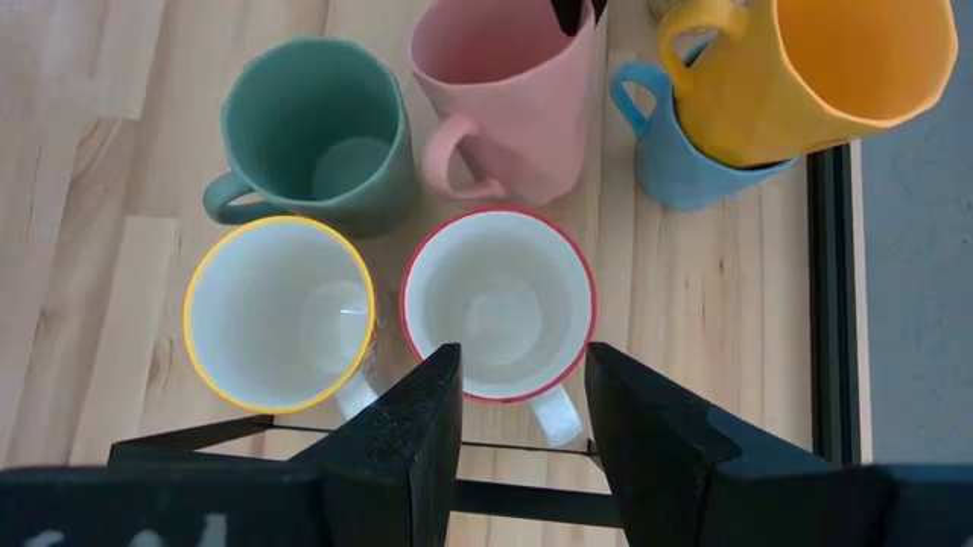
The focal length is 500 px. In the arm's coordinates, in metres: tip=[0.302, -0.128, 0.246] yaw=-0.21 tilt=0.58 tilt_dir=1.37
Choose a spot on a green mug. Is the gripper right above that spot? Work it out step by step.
Green mug: at (315, 134)
Spot straight below the gripper: (507, 372)
Offset right in the image: about -0.117 m
Offset up in the image: about 0.150 m
Image right, in the arm's axes = (cos(yaw), sin(yaw)) = (cos(-0.21), sin(-0.21)) = (0.978, -0.208)
Image up, in the arm's axes = (-sin(yaw), cos(yaw)) = (0.208, 0.978)
Move = offset right * image right + offset up * image up = -0.117 * (0.978, -0.208) + 0.150 * (0.208, 0.978) = (-0.083, 0.171) m
Goal = tip + move = (0.302, -0.128) + (-0.083, 0.171) = (0.219, 0.043) m
Length of the move = sqrt((-0.083)^2 + 0.171^2) = 0.190 m
Lined up (within 0.02 m)? 0.190 >= 0.02, so no
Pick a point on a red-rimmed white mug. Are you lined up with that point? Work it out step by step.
Red-rimmed white mug: at (497, 306)
Spot straight below the gripper: (507, 372)
Offset right in the image: about -0.002 m
Offset up in the image: about 0.044 m
Image right, in the arm's axes = (cos(yaw), sin(yaw)) = (cos(-0.21), sin(-0.21)) = (0.978, -0.208)
Image up, in the arm's axes = (-sin(yaw), cos(yaw)) = (0.208, 0.978)
Move = offset right * image right + offset up * image up = -0.002 * (0.978, -0.208) + 0.044 * (0.208, 0.978) = (0.007, 0.043) m
Goal = tip + move = (0.302, -0.128) + (0.007, 0.043) = (0.309, -0.085) m
Length of the move = sqrt(0.007^2 + 0.043^2) = 0.044 m
Lined up (within 0.02 m)? 0.044 >= 0.02, so no
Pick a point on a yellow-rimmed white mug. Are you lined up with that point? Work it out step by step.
Yellow-rimmed white mug: at (282, 313)
Spot straight below the gripper: (507, 372)
Offset right in the image: about -0.124 m
Offset up in the image: about 0.034 m
Image right, in the arm's axes = (cos(yaw), sin(yaw)) = (cos(-0.21), sin(-0.21)) = (0.978, -0.208)
Image up, in the arm's axes = (-sin(yaw), cos(yaw)) = (0.208, 0.978)
Move = offset right * image right + offset up * image up = -0.124 * (0.978, -0.208) + 0.034 * (0.208, 0.978) = (-0.114, 0.059) m
Goal = tip + move = (0.302, -0.128) + (-0.114, 0.059) = (0.188, -0.069) m
Length of the move = sqrt((-0.114)^2 + 0.059^2) = 0.128 m
Lined up (within 0.02 m)? 0.128 >= 0.02, so no
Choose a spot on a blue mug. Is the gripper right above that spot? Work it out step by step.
Blue mug: at (669, 152)
Spot straight below the gripper: (507, 372)
Offset right in the image: about 0.103 m
Offset up in the image: about 0.134 m
Image right, in the arm's axes = (cos(yaw), sin(yaw)) = (cos(-0.21), sin(-0.21)) = (0.978, -0.208)
Image up, in the arm's axes = (-sin(yaw), cos(yaw)) = (0.208, 0.978)
Move = offset right * image right + offset up * image up = 0.103 * (0.978, -0.208) + 0.134 * (0.208, 0.978) = (0.129, 0.110) m
Goal = tip + move = (0.302, -0.128) + (0.129, 0.110) = (0.431, -0.018) m
Length of the move = sqrt(0.129^2 + 0.110^2) = 0.170 m
Lined up (within 0.02 m)? 0.170 >= 0.02, so no
